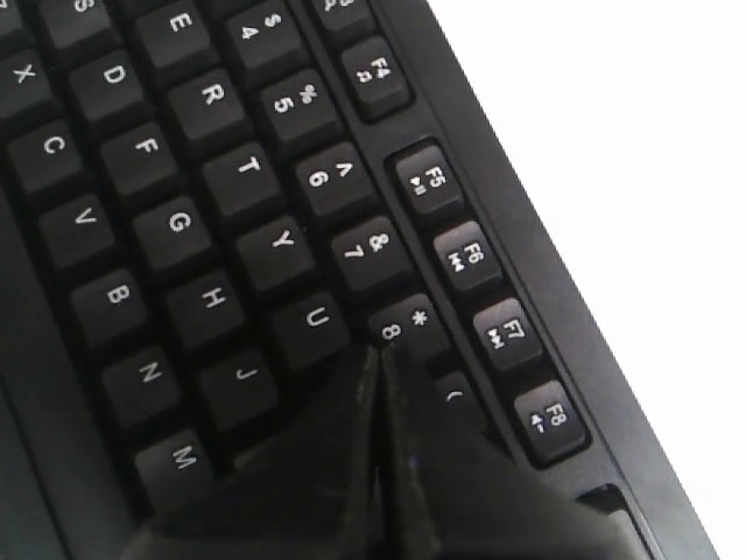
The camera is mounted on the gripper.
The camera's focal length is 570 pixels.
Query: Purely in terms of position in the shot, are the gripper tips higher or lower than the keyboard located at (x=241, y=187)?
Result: lower
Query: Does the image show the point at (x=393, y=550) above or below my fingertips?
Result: below
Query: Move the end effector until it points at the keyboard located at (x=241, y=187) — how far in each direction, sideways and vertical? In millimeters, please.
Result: 31 millimetres to the left and 43 millimetres up
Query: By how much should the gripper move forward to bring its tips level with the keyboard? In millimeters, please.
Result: 27 millimetres
